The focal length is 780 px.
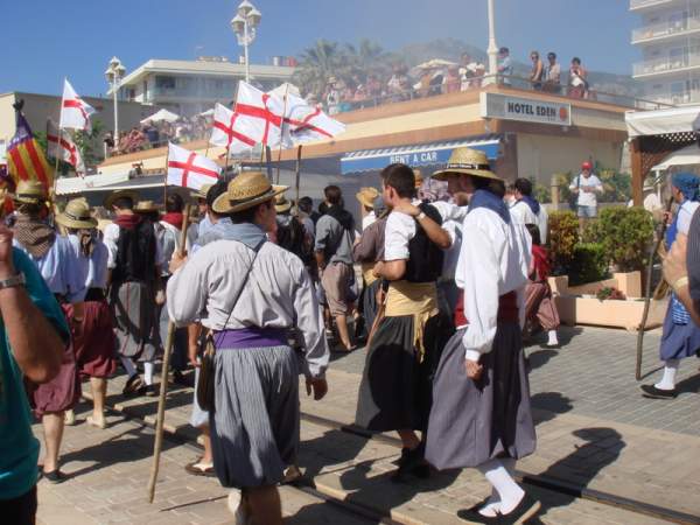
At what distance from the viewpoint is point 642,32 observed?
71.6 m

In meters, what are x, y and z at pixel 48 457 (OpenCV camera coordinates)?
(-2.11, 1.37, 5.48)

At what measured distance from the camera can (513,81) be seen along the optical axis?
65.9 feet

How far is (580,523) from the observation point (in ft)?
14.1

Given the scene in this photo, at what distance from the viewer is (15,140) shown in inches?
351

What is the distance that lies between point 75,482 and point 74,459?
1.97 feet

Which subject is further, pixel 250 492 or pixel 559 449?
pixel 559 449

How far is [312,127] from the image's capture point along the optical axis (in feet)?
32.4

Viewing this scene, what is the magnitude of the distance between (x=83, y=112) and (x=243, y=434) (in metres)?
9.06

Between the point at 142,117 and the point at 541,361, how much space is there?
156 ft

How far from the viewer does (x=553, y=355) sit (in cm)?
878

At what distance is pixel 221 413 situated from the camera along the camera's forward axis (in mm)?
3848

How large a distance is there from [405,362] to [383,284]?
1.95ft

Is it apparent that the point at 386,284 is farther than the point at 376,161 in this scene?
No

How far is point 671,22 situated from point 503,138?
194 ft

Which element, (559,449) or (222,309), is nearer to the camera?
(222,309)

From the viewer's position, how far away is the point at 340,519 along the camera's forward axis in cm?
464

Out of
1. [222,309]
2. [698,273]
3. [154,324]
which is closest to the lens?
[698,273]

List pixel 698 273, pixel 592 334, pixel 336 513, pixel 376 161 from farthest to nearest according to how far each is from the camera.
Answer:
pixel 376 161 > pixel 592 334 > pixel 336 513 > pixel 698 273

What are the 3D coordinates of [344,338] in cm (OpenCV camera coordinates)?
(-6, 95, 969)

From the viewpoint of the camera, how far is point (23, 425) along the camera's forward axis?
2.54 metres

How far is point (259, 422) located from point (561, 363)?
17.5 feet

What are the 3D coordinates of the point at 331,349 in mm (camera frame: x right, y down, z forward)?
(-229, 1103, 9938)
